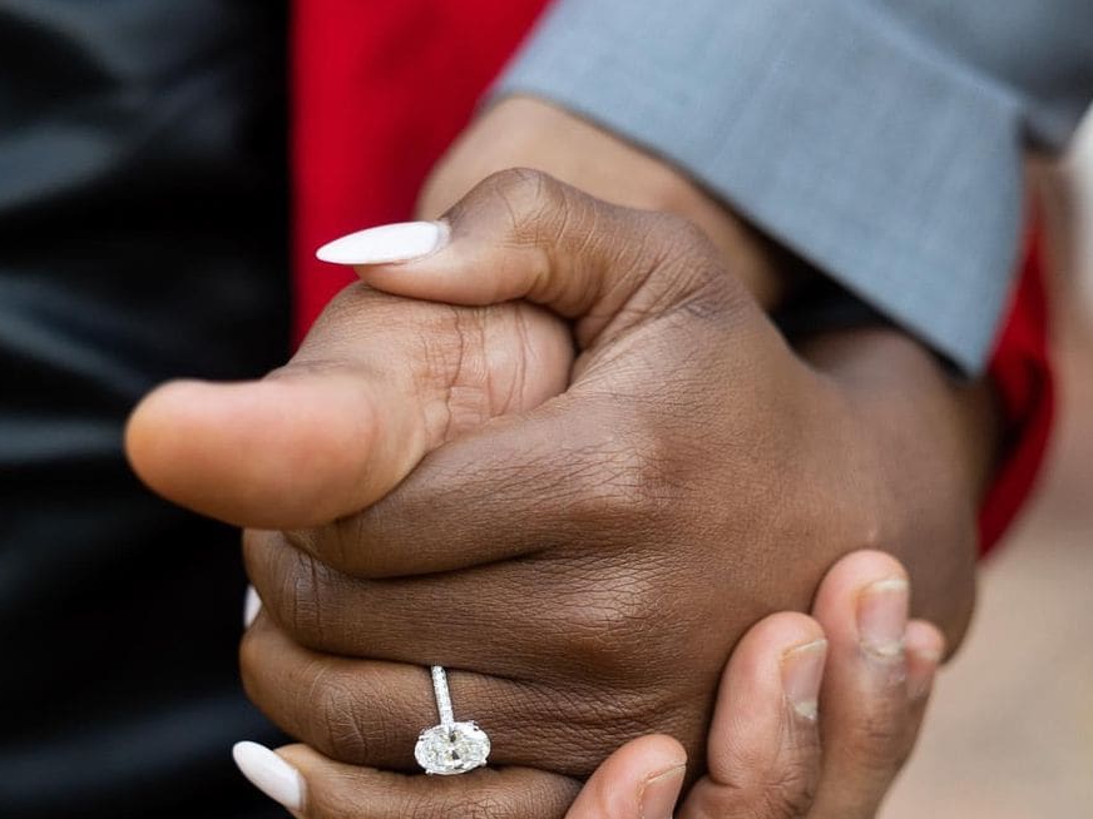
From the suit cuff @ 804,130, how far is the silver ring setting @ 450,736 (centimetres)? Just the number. 14.7
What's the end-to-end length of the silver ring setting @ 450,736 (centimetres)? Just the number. 1.9
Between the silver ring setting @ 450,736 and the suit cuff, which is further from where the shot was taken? suit cuff
